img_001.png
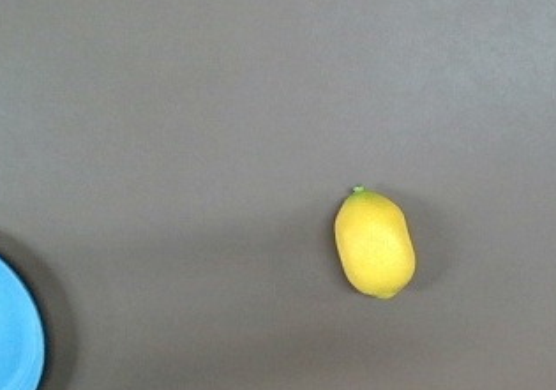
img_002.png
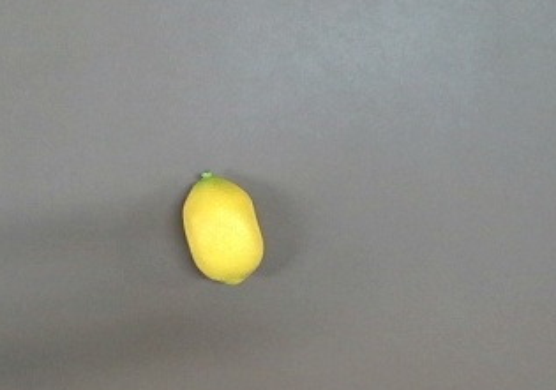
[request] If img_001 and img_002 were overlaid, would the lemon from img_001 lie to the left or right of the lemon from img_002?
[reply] right
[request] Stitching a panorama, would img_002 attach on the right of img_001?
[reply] yes
